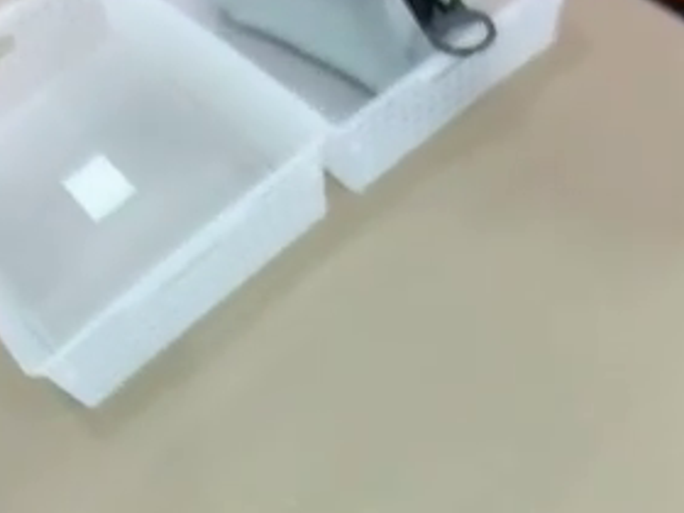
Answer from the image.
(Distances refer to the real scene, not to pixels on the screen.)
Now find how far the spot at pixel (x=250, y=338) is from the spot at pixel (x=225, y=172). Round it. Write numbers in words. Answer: thirteen centimetres
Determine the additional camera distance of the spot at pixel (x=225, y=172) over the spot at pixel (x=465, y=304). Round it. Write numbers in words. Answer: eight centimetres
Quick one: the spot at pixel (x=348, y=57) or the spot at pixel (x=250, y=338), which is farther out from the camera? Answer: the spot at pixel (x=348, y=57)
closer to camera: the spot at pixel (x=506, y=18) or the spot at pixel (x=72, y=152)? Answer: the spot at pixel (x=506, y=18)
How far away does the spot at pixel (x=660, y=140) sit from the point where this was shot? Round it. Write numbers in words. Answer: fifty-six centimetres
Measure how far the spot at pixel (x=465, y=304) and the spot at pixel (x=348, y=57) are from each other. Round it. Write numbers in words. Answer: twenty centimetres
